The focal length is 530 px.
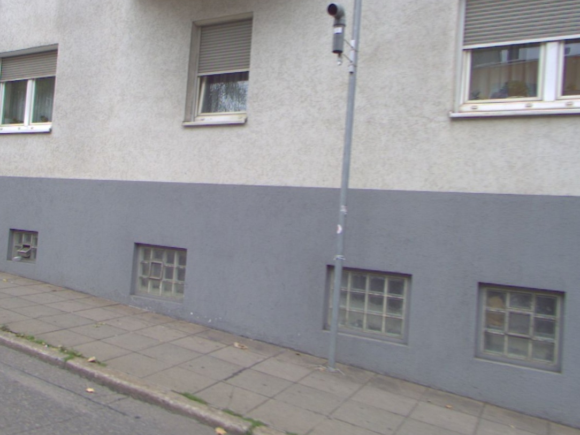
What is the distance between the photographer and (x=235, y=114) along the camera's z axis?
6764mm

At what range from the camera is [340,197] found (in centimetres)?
598

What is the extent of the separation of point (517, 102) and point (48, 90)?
718 cm

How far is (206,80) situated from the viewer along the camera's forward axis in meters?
7.08

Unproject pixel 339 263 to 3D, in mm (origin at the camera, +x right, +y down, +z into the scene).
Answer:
(496, 463, 5632)

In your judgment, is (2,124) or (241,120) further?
(2,124)

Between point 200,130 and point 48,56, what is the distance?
11.5 ft

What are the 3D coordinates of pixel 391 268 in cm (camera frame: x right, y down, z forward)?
(104, 51, 571)

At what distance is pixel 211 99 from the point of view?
729cm

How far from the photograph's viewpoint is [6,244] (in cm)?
818

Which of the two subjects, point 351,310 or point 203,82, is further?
point 203,82

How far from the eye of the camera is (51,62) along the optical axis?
27.0 ft

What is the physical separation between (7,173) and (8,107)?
4.70ft

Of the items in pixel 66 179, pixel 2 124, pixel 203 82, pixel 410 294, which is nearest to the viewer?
pixel 410 294

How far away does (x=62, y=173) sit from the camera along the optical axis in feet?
25.5

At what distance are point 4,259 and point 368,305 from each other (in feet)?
19.7

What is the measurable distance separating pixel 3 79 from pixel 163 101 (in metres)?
3.79

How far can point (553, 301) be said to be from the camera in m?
5.19

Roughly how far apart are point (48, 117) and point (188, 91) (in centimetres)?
327

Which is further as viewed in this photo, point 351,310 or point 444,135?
point 351,310

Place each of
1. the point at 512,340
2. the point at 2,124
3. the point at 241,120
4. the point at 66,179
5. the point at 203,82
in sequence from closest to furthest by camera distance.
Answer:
the point at 512,340 < the point at 241,120 < the point at 203,82 < the point at 66,179 < the point at 2,124

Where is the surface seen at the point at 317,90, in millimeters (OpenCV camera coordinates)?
(294, -1403, 6151)

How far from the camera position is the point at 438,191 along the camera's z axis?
18.2ft
